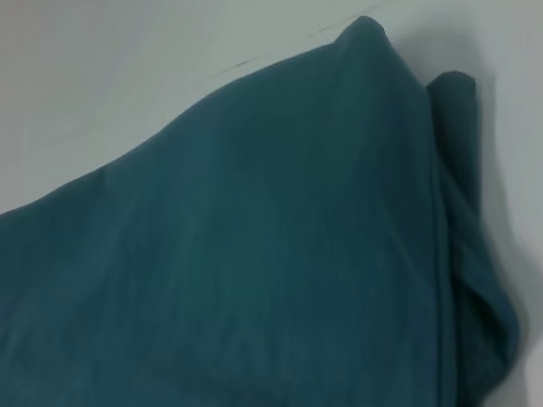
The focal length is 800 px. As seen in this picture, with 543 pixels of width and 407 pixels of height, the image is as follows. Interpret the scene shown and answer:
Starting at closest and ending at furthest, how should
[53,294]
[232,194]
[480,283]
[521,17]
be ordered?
[480,283] < [521,17] < [232,194] < [53,294]

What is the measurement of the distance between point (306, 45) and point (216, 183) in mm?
93

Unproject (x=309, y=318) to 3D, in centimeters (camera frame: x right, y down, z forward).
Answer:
(1.5, 4.7, 32.6)

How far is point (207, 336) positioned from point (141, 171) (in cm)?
14.1

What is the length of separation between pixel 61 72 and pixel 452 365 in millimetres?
431

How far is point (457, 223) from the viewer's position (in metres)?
0.30

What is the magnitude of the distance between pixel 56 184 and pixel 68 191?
0.89 inches

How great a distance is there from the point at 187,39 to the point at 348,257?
0.814 ft

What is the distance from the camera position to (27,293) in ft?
1.53

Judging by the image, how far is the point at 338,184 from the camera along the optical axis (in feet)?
1.15

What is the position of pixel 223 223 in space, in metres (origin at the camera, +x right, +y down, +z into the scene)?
(-0.024, 0.010, 0.392)

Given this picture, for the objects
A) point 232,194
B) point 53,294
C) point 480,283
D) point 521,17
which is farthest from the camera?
point 53,294

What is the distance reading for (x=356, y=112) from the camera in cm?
35.1

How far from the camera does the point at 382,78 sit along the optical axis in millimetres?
345

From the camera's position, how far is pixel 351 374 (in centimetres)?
30.0

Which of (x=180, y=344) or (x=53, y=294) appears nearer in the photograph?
(x=180, y=344)

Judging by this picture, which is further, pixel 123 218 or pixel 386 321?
pixel 123 218

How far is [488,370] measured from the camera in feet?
0.88

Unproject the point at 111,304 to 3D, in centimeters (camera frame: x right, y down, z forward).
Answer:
(-8.2, 5.2, 41.5)

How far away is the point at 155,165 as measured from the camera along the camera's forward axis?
459 millimetres

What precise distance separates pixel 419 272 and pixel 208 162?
0.536 ft

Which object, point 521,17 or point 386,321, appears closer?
point 386,321

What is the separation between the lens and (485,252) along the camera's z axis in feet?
0.96
